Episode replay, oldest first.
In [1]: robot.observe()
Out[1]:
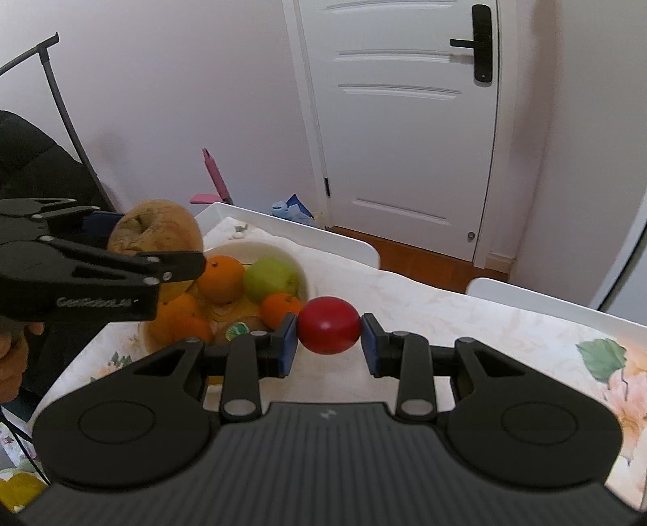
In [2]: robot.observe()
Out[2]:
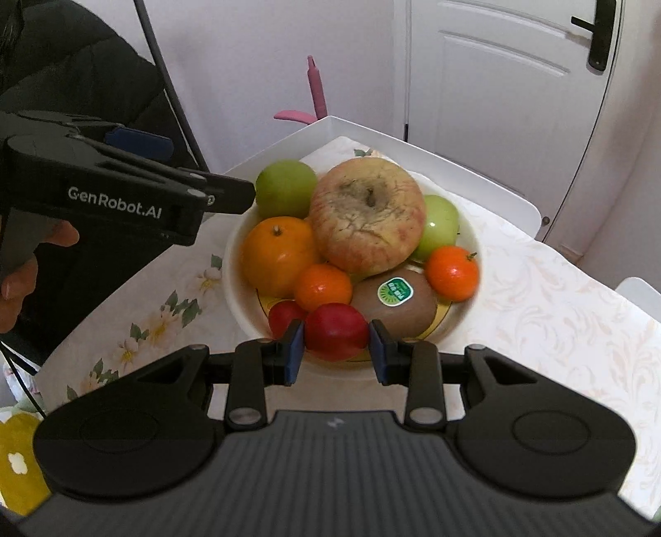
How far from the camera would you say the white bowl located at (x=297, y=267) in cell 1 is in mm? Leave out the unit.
321

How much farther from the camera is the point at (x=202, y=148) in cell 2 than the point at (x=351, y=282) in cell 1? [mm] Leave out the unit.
383

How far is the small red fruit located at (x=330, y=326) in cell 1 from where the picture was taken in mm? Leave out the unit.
129

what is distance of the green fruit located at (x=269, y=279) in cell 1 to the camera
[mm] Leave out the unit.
288

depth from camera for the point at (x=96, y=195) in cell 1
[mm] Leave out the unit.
548

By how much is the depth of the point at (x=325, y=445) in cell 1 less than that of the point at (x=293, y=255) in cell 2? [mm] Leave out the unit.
158

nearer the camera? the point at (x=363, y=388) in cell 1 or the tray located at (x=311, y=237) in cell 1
point at (x=363, y=388) in cell 1

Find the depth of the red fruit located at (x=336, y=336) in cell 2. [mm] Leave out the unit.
128

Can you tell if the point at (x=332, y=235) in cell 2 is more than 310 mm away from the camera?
No

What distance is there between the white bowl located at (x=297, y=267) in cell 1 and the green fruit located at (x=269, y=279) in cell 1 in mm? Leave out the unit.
42

